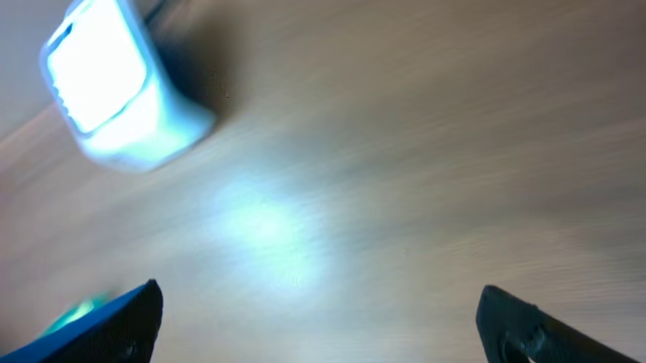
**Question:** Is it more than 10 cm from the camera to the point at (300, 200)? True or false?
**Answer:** True

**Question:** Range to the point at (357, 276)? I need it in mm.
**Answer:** Looks like 234 mm.

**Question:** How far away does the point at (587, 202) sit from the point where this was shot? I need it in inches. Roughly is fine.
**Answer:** I'd estimate 7 in.

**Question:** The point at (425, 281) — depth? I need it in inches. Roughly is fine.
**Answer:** Close to 8 in.

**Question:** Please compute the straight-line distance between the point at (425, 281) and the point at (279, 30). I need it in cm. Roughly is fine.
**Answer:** Roughly 23 cm in a straight line.

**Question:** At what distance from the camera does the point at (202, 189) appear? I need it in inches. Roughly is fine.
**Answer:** The point at (202, 189) sits about 12 in away.

